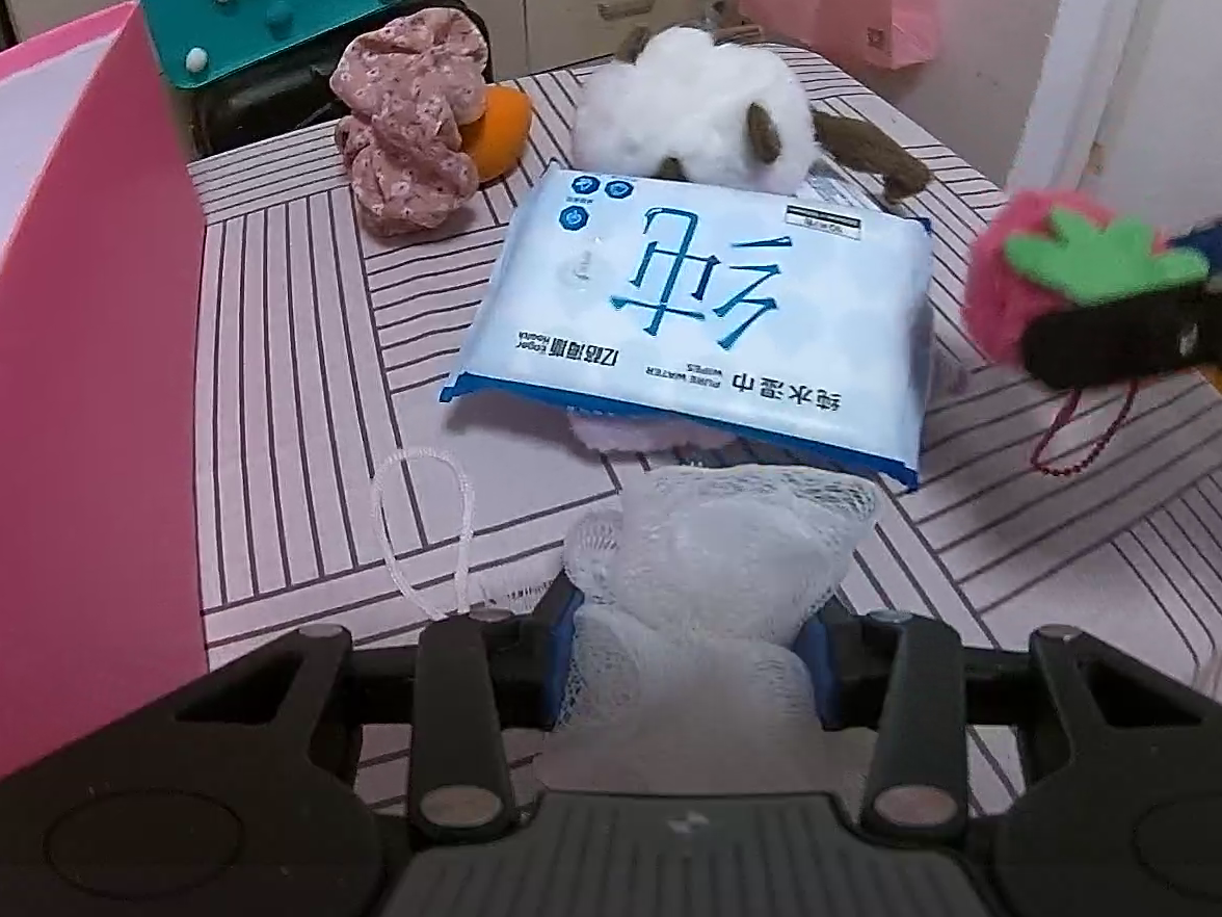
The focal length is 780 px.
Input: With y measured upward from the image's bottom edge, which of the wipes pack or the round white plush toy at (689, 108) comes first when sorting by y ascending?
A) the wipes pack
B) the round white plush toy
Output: A
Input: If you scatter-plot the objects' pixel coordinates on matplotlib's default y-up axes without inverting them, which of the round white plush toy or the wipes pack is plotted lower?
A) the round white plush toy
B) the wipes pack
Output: A
